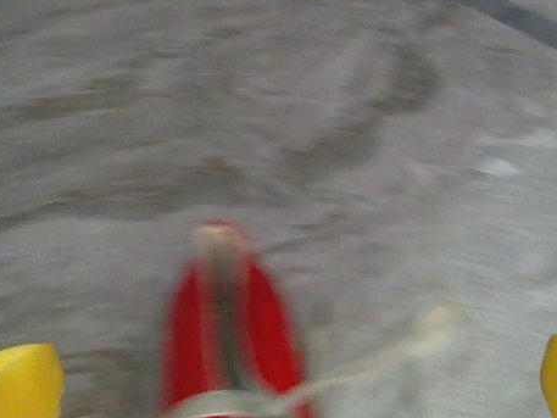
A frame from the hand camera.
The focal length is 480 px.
- what depth is the surface at (356, 60) at
Report lengths in inches.
- Close to 17.9 inches.
- Which of these two is further from the camera: the surface at (385, 386), the surface at (372, 180)?
- That would be the surface at (372, 180).
- Work out how far the surface at (404, 396) is from the surface at (372, 180). Report lengths in inches.
- 6.2 inches
- Which is closest to the camera between the surface at (100, 81) and the surface at (404, 396)?
- The surface at (404, 396) is nearer the lens.
- Can you measure the surface at (100, 81) to the surface at (361, 218), in inches?
- It comes to 9.6 inches.
